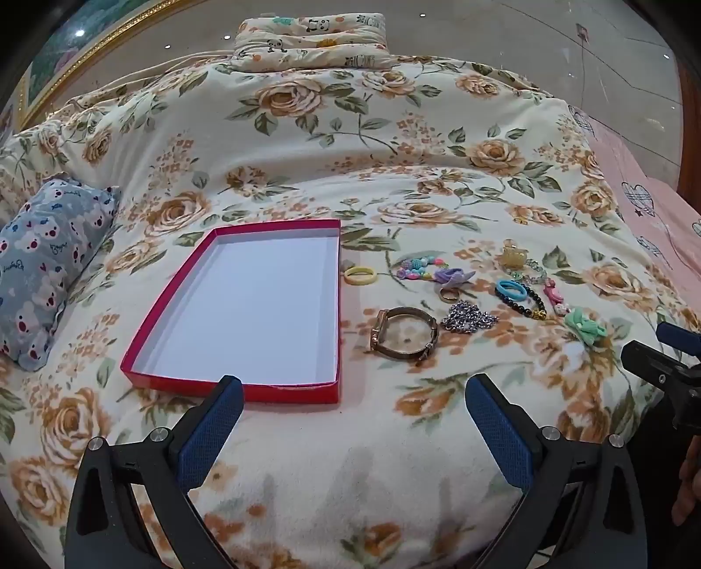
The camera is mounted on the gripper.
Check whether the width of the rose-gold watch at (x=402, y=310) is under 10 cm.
Yes
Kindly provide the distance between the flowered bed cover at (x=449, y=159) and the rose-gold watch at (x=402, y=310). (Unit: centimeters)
My estimate is 56.7 cm.
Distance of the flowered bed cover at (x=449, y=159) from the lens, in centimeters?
I'd estimate 62.2 cm.
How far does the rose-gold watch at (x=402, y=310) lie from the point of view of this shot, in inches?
10.4 in.
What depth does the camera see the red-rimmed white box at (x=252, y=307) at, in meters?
0.289 m from the camera.
